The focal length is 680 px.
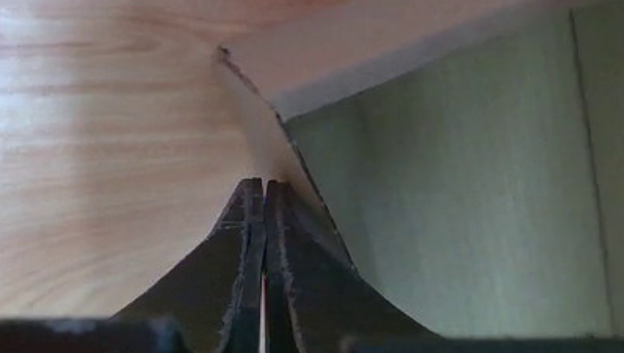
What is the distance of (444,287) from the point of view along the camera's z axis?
0.186m

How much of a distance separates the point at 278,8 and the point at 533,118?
0.074 m

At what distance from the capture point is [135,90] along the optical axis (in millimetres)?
151

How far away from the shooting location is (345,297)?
8.7cm

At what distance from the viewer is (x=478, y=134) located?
17.6 centimetres

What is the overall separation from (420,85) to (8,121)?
97 millimetres

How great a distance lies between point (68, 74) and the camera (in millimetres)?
146

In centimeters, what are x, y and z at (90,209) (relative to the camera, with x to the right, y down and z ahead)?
(-5.2, 0.8, 15.8)

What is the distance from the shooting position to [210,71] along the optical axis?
0.154m

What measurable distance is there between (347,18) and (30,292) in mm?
99

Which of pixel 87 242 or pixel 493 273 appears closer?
pixel 87 242

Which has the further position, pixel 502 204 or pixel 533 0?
pixel 502 204

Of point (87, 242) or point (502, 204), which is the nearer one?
point (87, 242)

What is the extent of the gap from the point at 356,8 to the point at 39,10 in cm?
7.1

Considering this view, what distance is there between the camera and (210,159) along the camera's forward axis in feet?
0.532

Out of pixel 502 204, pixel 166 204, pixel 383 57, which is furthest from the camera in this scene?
pixel 502 204

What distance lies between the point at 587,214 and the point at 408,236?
5.3 centimetres

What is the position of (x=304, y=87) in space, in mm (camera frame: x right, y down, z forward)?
(-2, -18, 135)

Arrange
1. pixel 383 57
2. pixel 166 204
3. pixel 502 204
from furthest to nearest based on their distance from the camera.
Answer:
pixel 502 204, pixel 166 204, pixel 383 57

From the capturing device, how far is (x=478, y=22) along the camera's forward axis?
0.150 m

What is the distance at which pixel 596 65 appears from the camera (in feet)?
0.587

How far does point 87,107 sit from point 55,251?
0.119 ft

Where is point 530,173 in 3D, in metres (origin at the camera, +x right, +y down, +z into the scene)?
(0.058, -0.001, 0.184)
